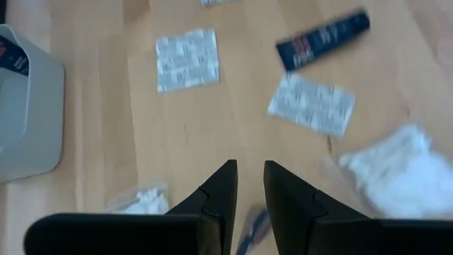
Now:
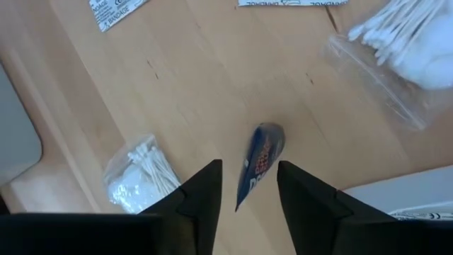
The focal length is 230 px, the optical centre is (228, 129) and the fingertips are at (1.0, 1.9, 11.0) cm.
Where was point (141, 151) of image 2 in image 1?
[151, 195]
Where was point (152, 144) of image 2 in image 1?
[162, 191]
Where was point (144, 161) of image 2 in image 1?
[151, 204]
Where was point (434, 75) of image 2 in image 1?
[394, 208]
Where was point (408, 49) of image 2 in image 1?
[378, 183]
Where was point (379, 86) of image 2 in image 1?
[356, 202]
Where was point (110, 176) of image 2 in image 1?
[113, 208]
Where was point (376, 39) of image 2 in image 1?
[358, 169]
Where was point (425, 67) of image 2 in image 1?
[389, 200]
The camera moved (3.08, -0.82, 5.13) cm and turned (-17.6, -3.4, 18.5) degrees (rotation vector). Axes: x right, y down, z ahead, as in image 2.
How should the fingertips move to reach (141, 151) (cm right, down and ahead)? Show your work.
Same point in image 1: (151, 195)
Lens distortion: small
With the camera's turn undone = (151, 195) rotated by (17.6, 3.4, -18.5) degrees = (182, 141)
Shift in x = 182 - 141 = 41 px
Pixels from centre = 182 - 228 = -46 px
Depth = (focal length * move right - pixels from centre * move ahead) / shift = (230 * 3.08 - (-46) * 5.13) / 41 = (708.4 - (-235.98)) / 41 = 944.38 / 41 = 23.0 cm
Right of the camera = (x - centre x) * depth / focal length = (141 - 228) * 23.0 / 230 = -8.7 cm
Down from the camera = (y - centre y) * depth / focal length = (151 - 129) * 23.0 / 230 = 2.2 cm
From the fingertips = (right, down, depth) - fingertips = (-8.7, 2.2, 23.0) - (1.0, 1.9, 11.0) = (-9.7, 0.3, 12.0) cm
Between the fingers? no
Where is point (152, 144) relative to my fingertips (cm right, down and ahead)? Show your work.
Same point in image 1: (162, 191)
Lens distortion: small
With the camera's turn undone = (162, 191) rotated by (17.6, 3.4, -18.5) degrees = (190, 134)
Shift in x = 190 - 152 = 38 px
Pixels from centre = 190 - 228 = -38 px
Depth = (focal length * move right - pixels from centre * move ahead) / shift = (230 * 3.08 - (-38) * 5.13) / 38 = (708.4 - (-194.94)) / 38 = 903.34 / 38 = 23.8 cm
Right of the camera = (x - centre x) * depth / focal length = (152 - 228) * 23.8 / 230 = -7.9 cm
Down from the camera = (y - centre y) * depth / focal length = (144 - 129) * 23.8 / 230 = 1.6 cm
From the fingertips = (right, down, depth) - fingertips = (-7.9, 1.6, 23.8) - (1.0, 1.9, 11.0) = (-8.9, -0.3, 12.8) cm
Between the fingers? no
